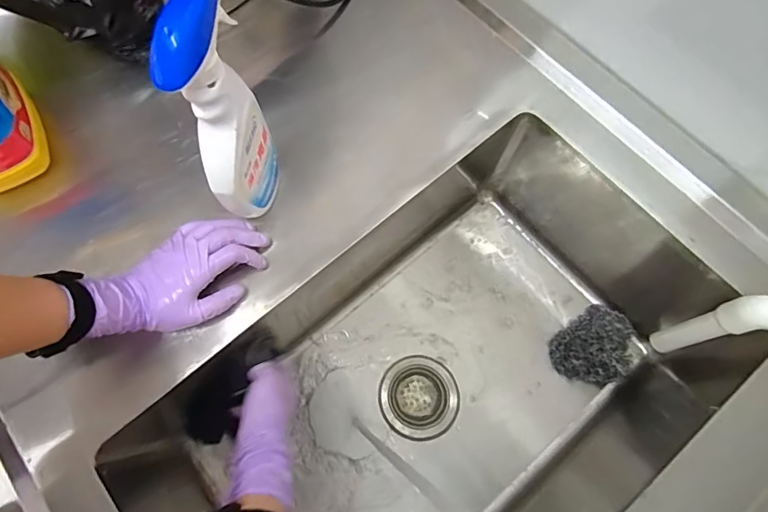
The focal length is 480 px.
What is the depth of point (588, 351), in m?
0.676
